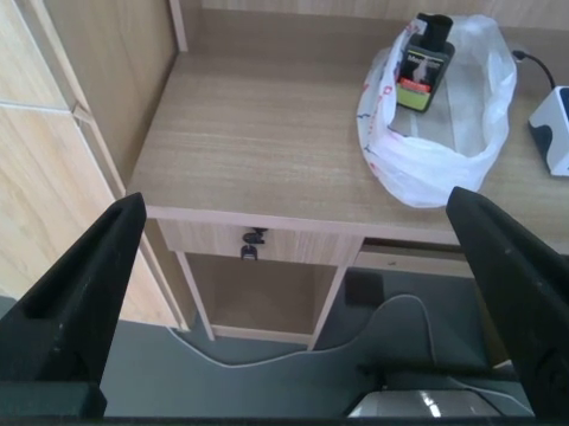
Give me the range from the camera to pixel (195, 148).
=> Its depth is about 0.56 m.
Please report the distance between the lens and pixel (107, 28).
=> About 0.46 m.
Taking 0.73 m as the threshold, is pixel (490, 175) beyond it from the camera?
=> nope
How far away does pixel (298, 394) sit from the point where this was shot?
=> Roughly 1.05 m.
I'm trying to figure out if pixel (116, 107) or pixel (267, 86) is closer to the camera. Which?
=> Pixel (116, 107) is in front.
